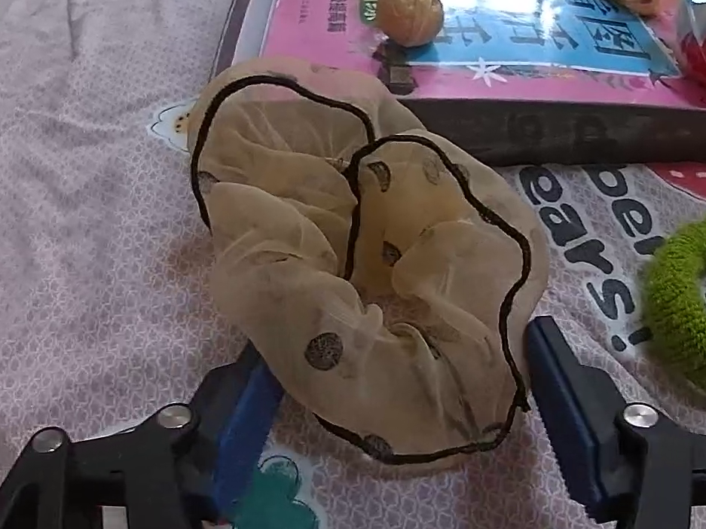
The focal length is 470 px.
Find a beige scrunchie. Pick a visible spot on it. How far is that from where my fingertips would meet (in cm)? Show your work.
Where the fingertips would meet: at (411, 324), depth: about 13.1 cm
Beige scrunchie: at (396, 334), depth: about 9.6 cm
Ahead = object depth - fingertip depth = 9.6 - 13.1 = -3.5 cm
Right of the fingertips: about -0.3 cm
Down from the fingertips: about -0.7 cm
Total distance = sqrt(ahead^2 + right^2 + down^2) = sqrt((-3.5)^2 + (-0.3)^2 + (-0.7)^2) = 3.6 cm
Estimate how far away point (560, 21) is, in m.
0.24
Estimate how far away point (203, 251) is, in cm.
14.2
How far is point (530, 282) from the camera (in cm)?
10.4
